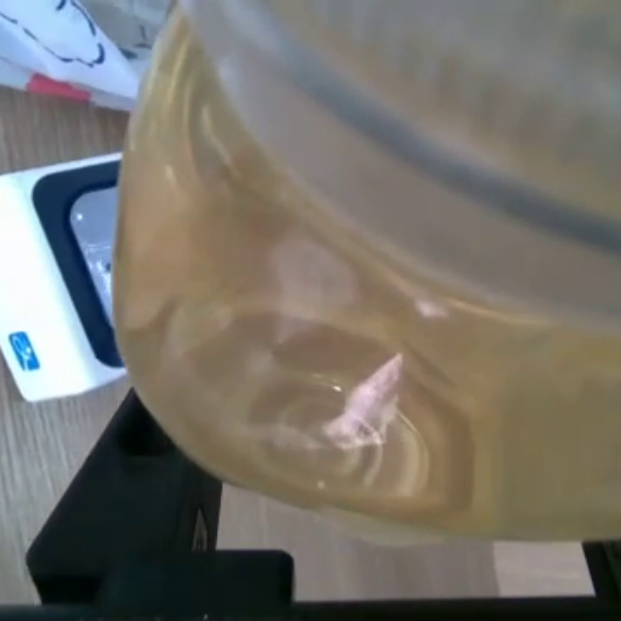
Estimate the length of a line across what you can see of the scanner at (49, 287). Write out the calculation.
Physical size ≈ 9.2 cm
Endpoints: (27, 169), (70, 396)
Size in pixels = sqrt((70 - 27)^2 + (396 - 169)^2) = 231 px
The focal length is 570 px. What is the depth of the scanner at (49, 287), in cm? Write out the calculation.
Distance = focal length * physical size / size in pixels = 570 * 9.2 / 231 = 22.7 cm
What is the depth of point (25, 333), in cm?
23.3
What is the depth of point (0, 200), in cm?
21.7
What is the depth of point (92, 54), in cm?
21.1
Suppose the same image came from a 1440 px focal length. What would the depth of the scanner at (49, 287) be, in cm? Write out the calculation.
Distance = focal length * physical size / size in pixels = 1440 * 9.2 / 231 = 57.4 cm
